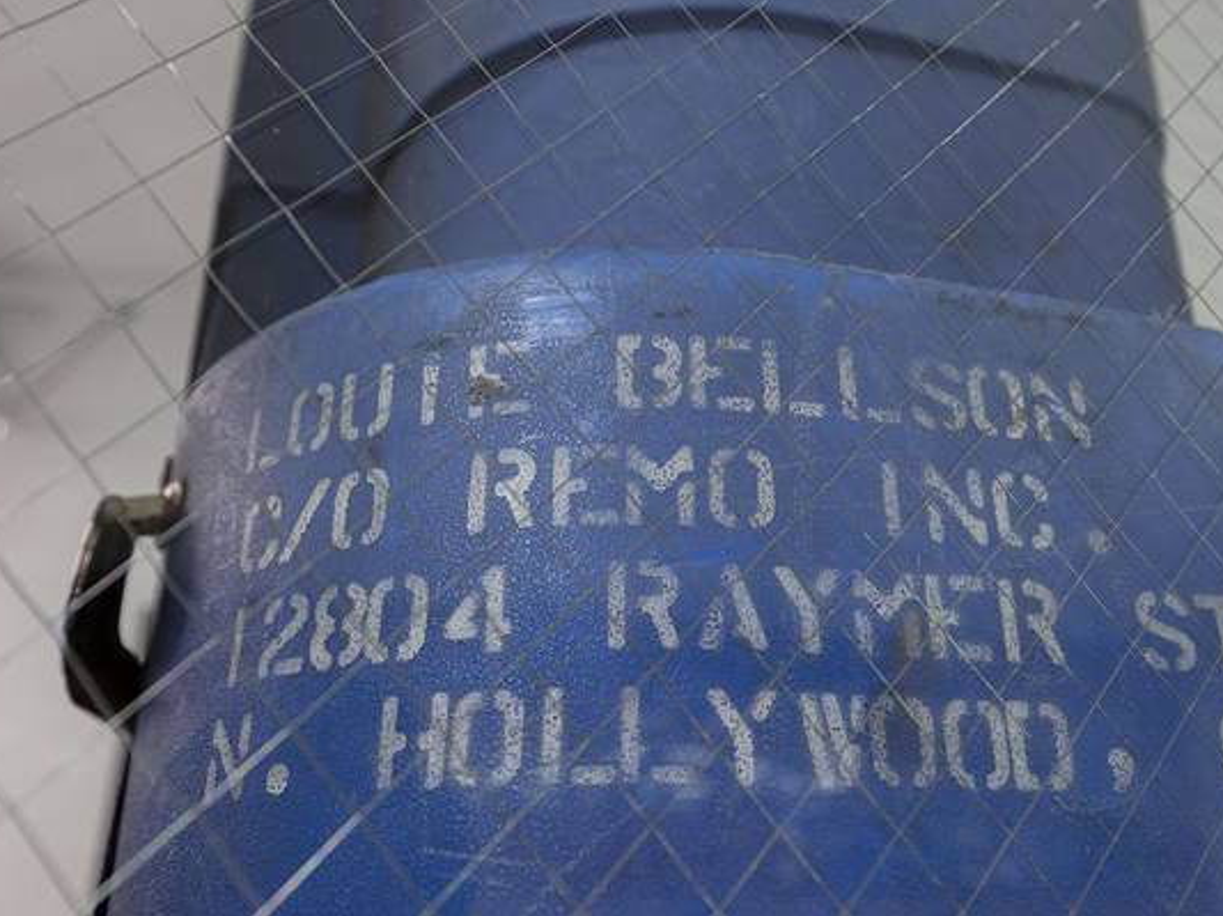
**Question:** How far from the camera would you say the metal latch is? [mm]
**Answer:** 432 mm.

